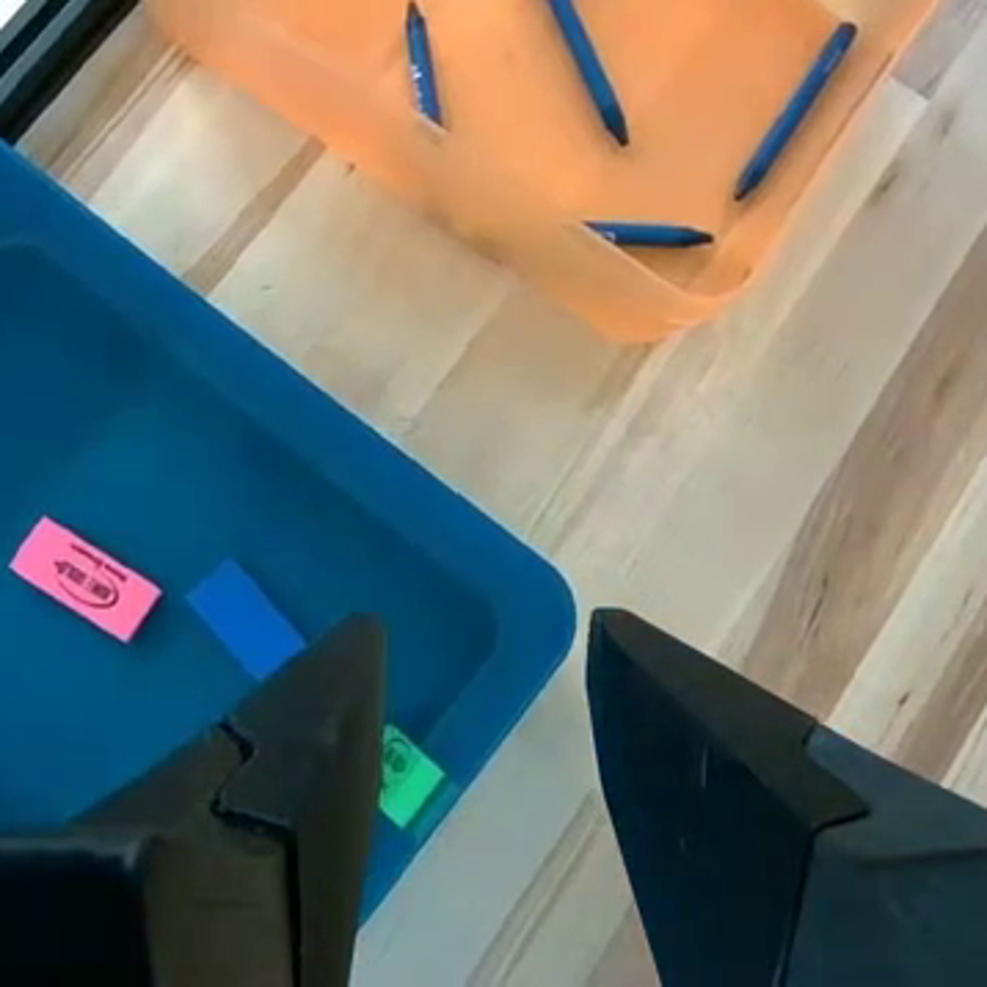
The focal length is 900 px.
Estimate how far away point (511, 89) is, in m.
0.345
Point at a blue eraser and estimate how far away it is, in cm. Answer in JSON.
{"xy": [238, 613], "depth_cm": 30.1}
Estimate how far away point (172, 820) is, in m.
0.059
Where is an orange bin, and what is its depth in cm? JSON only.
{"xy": [514, 114], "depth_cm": 34.3}
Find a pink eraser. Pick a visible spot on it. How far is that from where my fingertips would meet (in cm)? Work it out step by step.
Where the fingertips would meet: at (502, 655), depth ~ 11.0 cm
Pink eraser: at (62, 563), depth ~ 29.9 cm
Ahead = object depth - fingertip depth = 29.9 - 11.0 = 18.9 cm
Right of the fingertips ~ -13.0 cm
Down from the fingertips ~ 0.3 cm
Total distance = sqrt(ahead**2 + right**2 + down**2) = sqrt(18.9**2 + (-13.0)**2 + 0.3**2) = 22.9 cm
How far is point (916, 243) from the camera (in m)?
0.342
